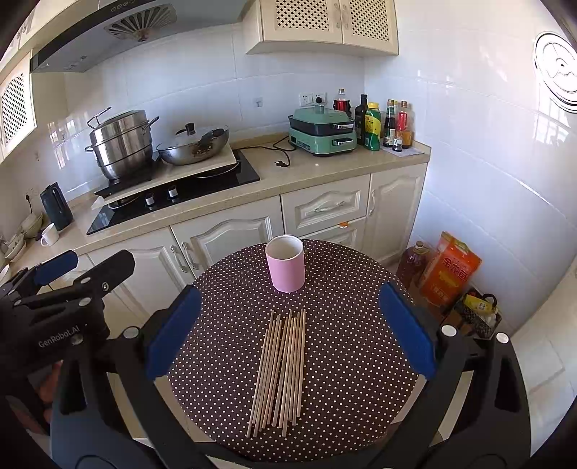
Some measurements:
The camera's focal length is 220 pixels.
From the camera's view, which side of the cup at (x=289, y=246) faces away from the door handle at (x=173, y=248), left or right, so a sideways reach there won't hit the door handle at (x=173, y=248)?
right
Turning the image 90 degrees counterclockwise, in which half would the door handle at (x=173, y=248) land, top or bottom?
bottom
If you read the photo like a line of Hebrew text, does the steel pot at (x=195, y=145) come before or after the middle?
after
Suppose the door handle at (x=173, y=248) were placed in the cup at (x=289, y=246)'s spot. Would it appear smaller in the camera image than it does now?
no
